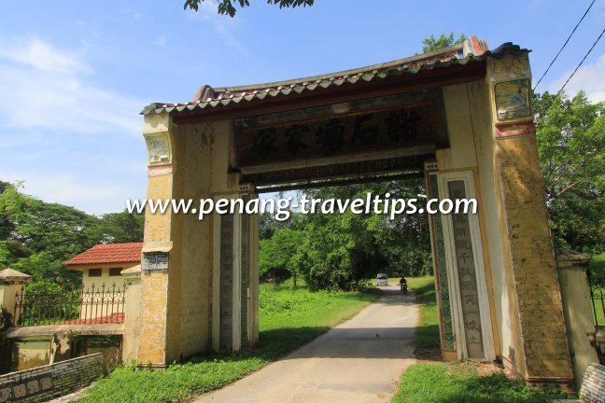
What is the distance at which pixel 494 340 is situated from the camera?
6524 millimetres

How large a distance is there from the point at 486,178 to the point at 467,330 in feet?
8.91

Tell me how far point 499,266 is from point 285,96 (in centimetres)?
452

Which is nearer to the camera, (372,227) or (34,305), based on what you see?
(34,305)

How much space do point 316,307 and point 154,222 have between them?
13039mm

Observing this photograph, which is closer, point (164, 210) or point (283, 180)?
point (164, 210)

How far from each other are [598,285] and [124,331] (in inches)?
295

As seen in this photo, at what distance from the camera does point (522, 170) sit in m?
5.32

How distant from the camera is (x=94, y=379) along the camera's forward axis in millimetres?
5975

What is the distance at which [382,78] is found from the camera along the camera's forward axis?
6178mm

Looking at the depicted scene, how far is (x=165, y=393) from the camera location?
5.14 meters

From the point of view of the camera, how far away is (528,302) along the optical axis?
4.94 metres

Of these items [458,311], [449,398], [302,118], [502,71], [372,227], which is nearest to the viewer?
[449,398]

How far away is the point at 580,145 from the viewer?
18.1 metres

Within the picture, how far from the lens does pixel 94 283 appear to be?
17.8m

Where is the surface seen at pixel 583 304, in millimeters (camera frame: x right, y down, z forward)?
(3614, 1325, 4888)

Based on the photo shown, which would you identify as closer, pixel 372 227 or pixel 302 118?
pixel 302 118

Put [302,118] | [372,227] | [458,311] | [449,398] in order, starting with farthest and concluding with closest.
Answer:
[372,227] > [302,118] > [458,311] > [449,398]

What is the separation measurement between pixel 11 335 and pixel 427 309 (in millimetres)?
15141

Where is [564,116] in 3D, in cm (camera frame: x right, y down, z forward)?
(1252, -408, 1833)

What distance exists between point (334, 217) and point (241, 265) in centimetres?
1524

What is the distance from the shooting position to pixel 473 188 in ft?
23.3

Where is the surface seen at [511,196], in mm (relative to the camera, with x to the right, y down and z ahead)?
(2882, -70, 5278)
